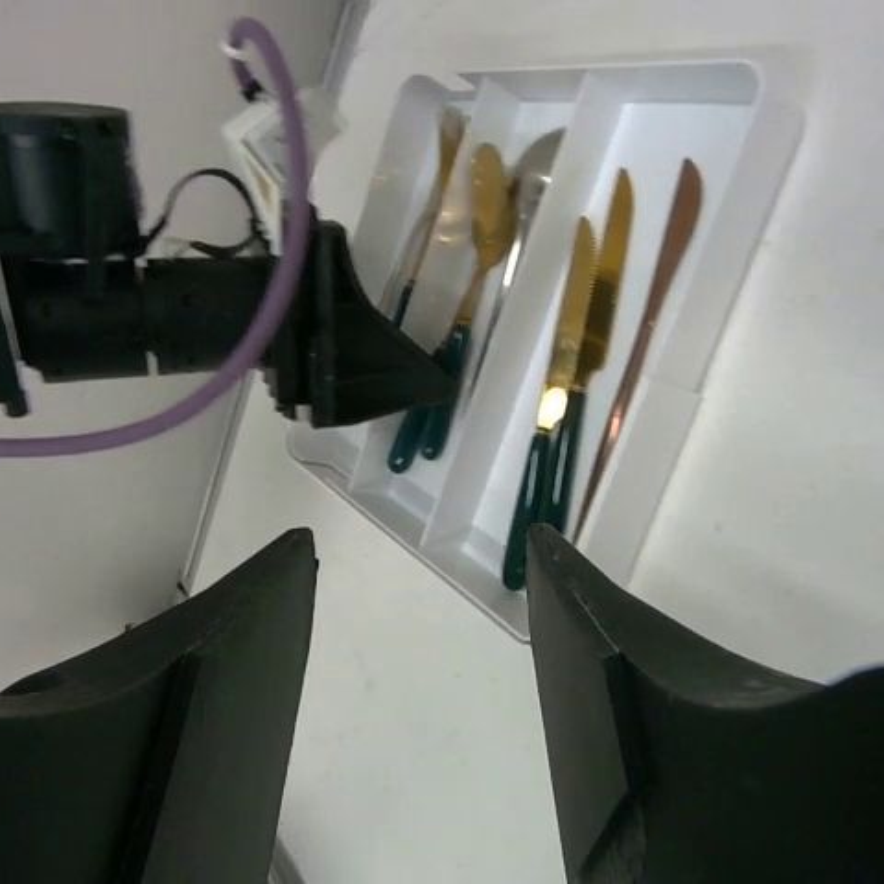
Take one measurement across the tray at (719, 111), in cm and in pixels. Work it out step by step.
True span ≈ 27.0 cm
Edges: (430, 566), (619, 62)
Apparent span = √((619 − 430)² + (566 − 62)²) = 538 px
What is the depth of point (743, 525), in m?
0.30
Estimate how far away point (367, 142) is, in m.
0.56
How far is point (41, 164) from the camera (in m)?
0.27
